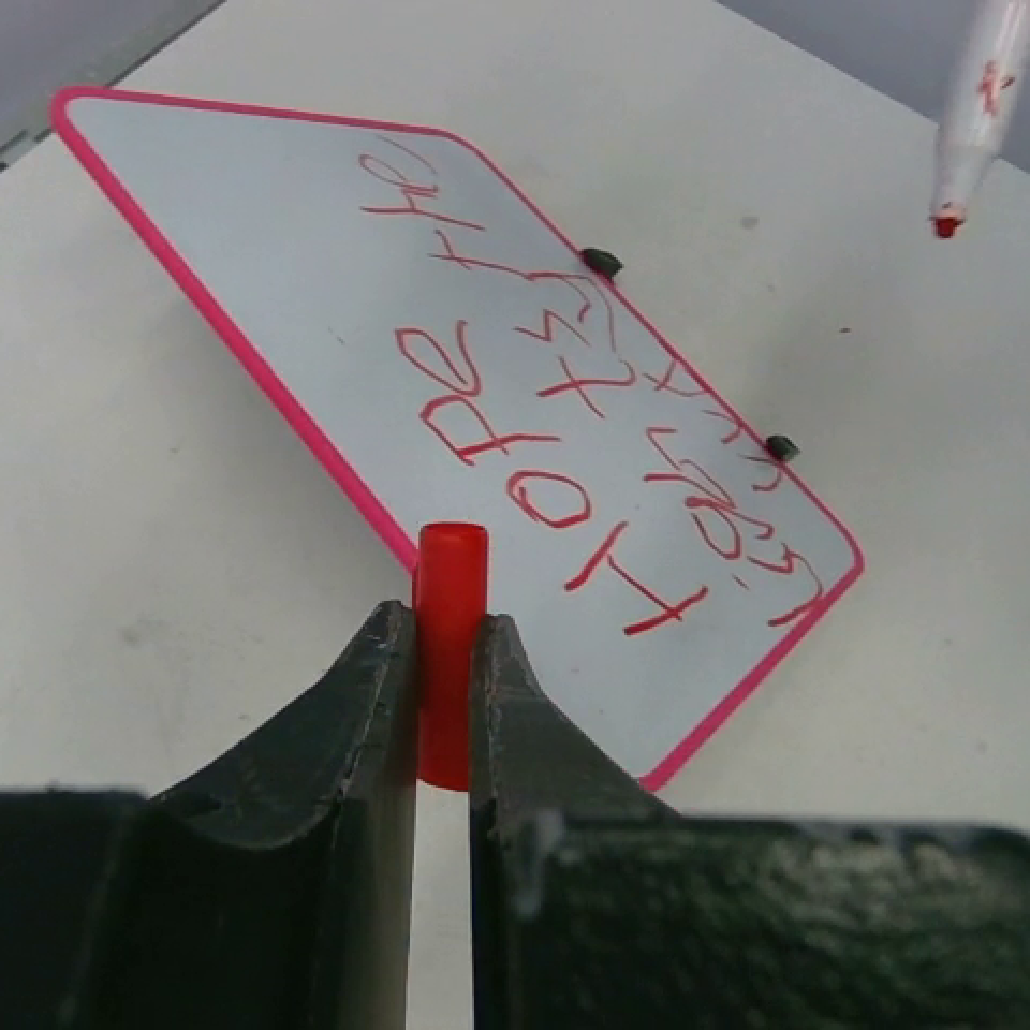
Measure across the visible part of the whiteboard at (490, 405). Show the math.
Physical size ≈ 34.9 cm
Edges: (197, 101), (759, 683)
Apparent size = √((759 - 197)² + (683 - 101)²) = 809 px
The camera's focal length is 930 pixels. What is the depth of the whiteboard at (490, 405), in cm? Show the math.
Distance from the camera = focal length · physical size / apparent size = 930 · 34.9 / 809 = 40.1 cm
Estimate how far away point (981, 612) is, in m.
0.512
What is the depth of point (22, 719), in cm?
42.9
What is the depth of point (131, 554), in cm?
46.7
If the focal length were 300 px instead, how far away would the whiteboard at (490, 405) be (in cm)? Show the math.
Distance from the camera = focal length · physical size / apparent size = 300 · 34.9 / 809 = 12.9 cm
